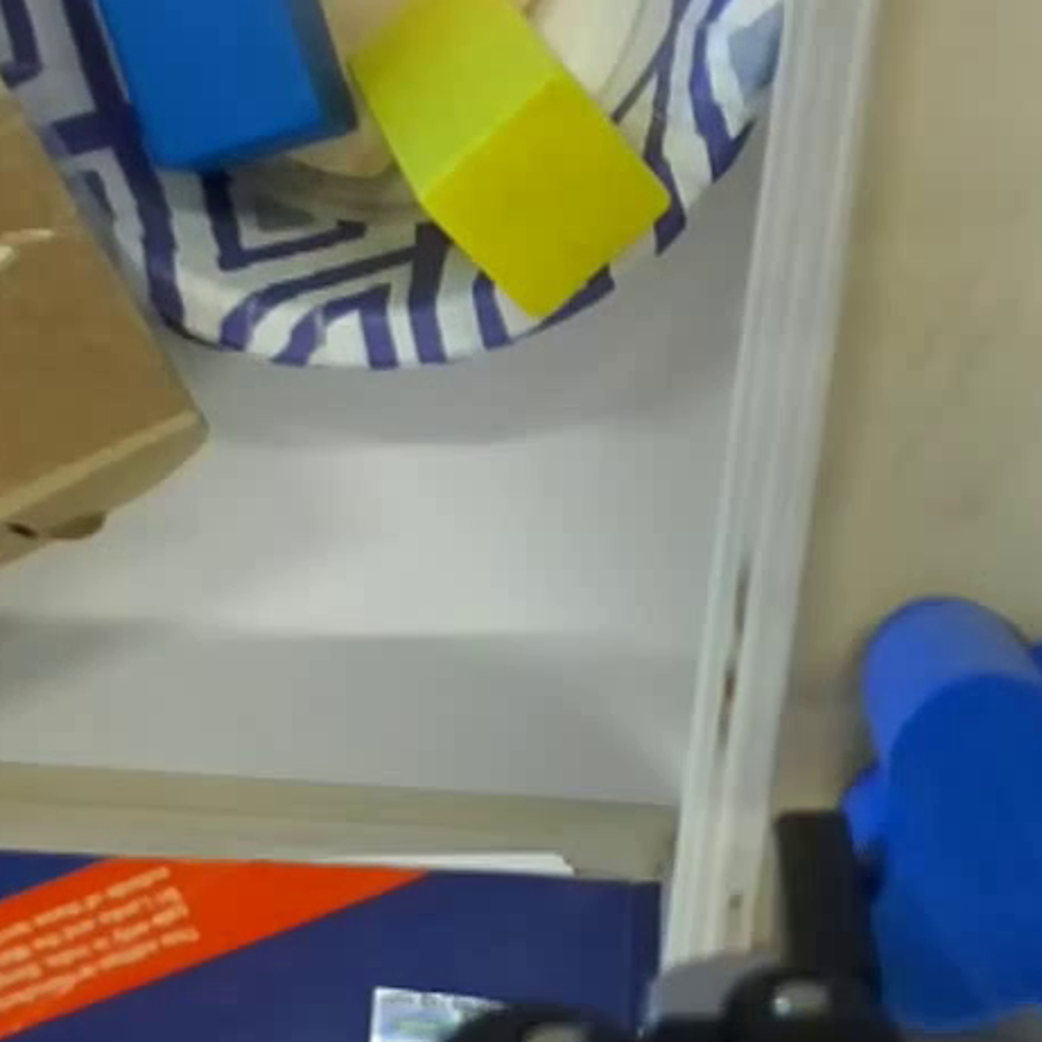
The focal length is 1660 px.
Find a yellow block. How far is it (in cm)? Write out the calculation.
Location: (541, 193)
Edge pixels: (421, 202), (574, 79)
Span in the image = √((574 − 421)² + (202 − 79)²) = 196 px
Real span ≈ 2.9 cm
Depth = focal length × real span ÷ span in the image = 1660 × 2.9 ÷ 196 = 24.6 cm
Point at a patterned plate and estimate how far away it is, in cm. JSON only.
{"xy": [301, 272], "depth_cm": 29.0}
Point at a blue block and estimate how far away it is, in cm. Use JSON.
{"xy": [211, 12], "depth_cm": 26.8}
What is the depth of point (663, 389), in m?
0.316
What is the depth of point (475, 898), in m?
0.296
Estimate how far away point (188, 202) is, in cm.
29.3
